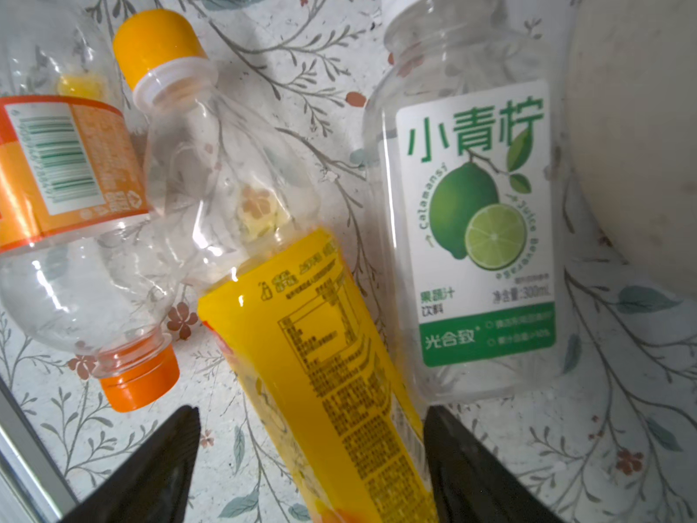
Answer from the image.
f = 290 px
Q1. To shift a zoomed-in viewing window from the orange-labelled bottle at pixel (45, 181) over to the lime-juice bottle at pixel (475, 227), would the window move right or left?
A: right
B: left
A1. A

Q2. If the picture were rotated 90 degrees to the right, would the lime-juice bottle at pixel (475, 227) sit below or above the yellow-labelled bottle at pixel (307, 339)?
A: below
B: above
A2. A

Q3. If a reach ended at the yellow-labelled bottle at pixel (307, 339) instead of the orange-labelled bottle at pixel (45, 181), which way must the arm go to fix it, right or left?
A: left
B: right
A3. A

Q4. If rows were numbered upward starting from the bottom edge, which of the lime-juice bottle at pixel (475, 227) or the yellow-labelled bottle at pixel (307, 339) would be in a higher-numbered row?
A: the yellow-labelled bottle
B: the lime-juice bottle
A4. B

